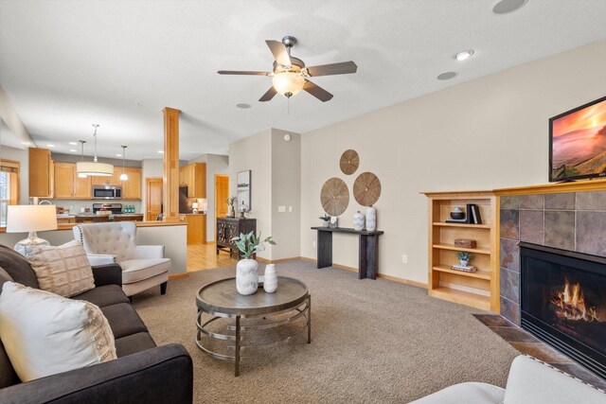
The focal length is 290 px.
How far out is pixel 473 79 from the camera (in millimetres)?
3512

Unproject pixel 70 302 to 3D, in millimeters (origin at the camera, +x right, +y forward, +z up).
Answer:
(-836, 1032, -361)

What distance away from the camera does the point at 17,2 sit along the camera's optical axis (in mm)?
2145

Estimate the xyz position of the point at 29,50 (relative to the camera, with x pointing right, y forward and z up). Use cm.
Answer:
(-269, 282, 149)

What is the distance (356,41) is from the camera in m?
2.67

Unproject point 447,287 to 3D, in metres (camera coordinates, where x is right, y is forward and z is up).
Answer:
(1.88, 3.74, -1.11)

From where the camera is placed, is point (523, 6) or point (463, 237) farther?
point (463, 237)

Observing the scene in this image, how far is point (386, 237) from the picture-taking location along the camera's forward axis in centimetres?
448

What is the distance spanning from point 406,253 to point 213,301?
301cm

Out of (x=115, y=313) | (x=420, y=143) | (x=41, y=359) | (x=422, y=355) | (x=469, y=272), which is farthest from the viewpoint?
(x=420, y=143)

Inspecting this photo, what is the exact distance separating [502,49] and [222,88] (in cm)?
313

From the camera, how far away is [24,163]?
574cm

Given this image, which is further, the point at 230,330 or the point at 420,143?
the point at 420,143

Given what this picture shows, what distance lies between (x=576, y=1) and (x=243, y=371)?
3648mm

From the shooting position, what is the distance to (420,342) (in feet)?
7.91

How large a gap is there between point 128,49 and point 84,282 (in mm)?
2191

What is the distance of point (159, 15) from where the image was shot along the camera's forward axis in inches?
90.9

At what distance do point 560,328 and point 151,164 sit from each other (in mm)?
9924

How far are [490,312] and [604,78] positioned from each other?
2.45 meters

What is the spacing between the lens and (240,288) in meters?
2.30

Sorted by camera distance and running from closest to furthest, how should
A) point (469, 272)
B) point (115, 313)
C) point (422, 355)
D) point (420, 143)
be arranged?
point (115, 313) → point (422, 355) → point (469, 272) → point (420, 143)

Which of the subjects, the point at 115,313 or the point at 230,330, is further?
the point at 230,330

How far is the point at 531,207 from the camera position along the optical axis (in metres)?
2.66
